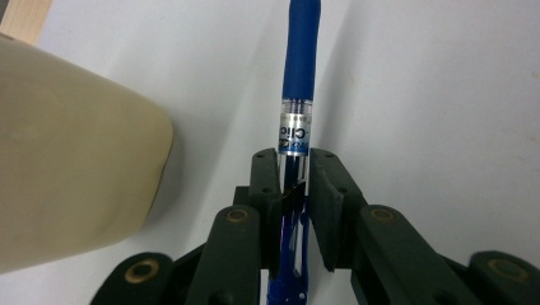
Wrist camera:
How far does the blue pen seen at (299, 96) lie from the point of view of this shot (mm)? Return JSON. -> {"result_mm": 89}
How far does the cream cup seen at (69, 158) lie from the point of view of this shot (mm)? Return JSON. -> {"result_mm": 102}
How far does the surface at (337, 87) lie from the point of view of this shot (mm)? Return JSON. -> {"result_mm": 141}
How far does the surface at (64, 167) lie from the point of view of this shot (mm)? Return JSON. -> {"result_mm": 102}
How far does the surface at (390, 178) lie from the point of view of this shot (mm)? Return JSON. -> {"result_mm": 128}
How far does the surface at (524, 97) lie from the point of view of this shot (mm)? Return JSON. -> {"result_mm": 116}
